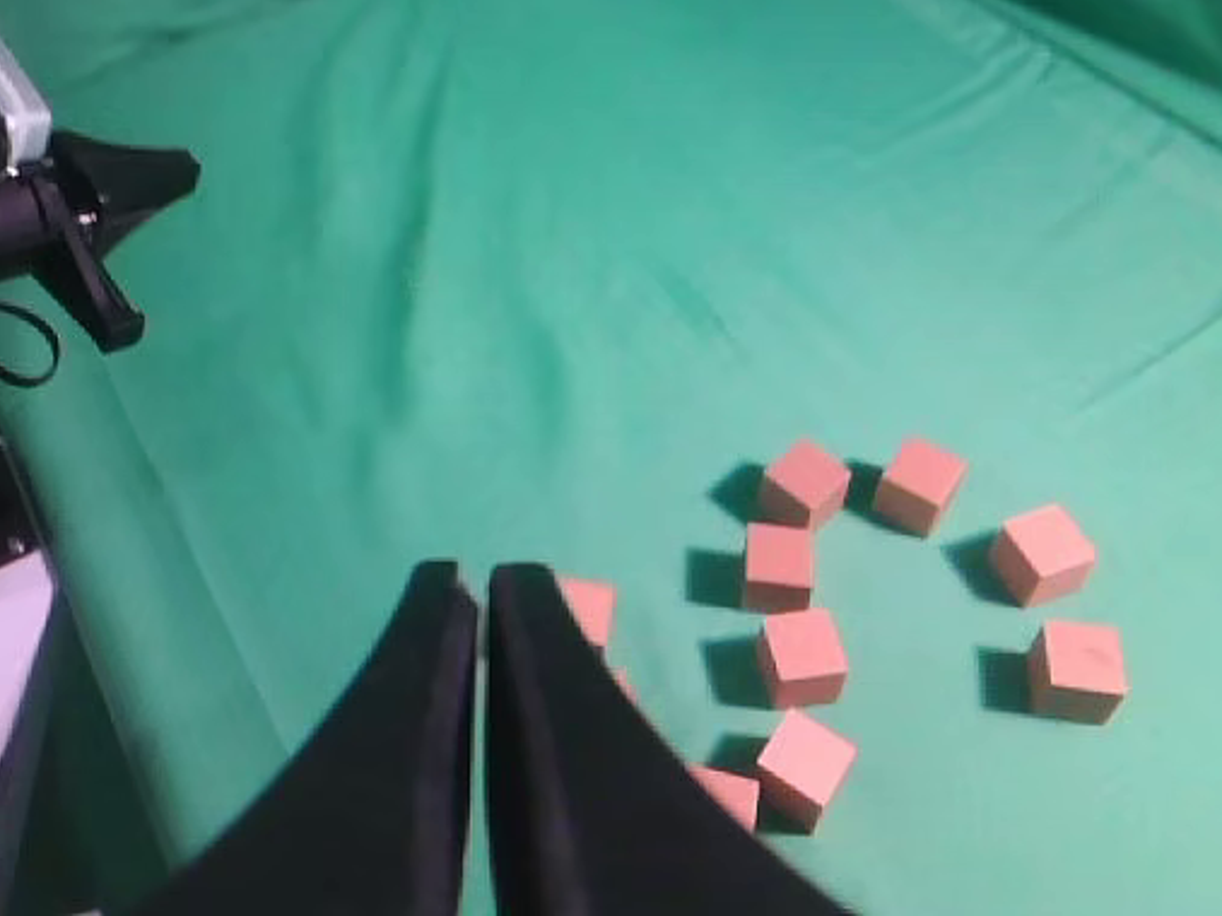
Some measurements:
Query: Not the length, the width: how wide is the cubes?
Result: Roughly 35 mm.
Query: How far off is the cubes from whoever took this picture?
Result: Maybe 505 mm.
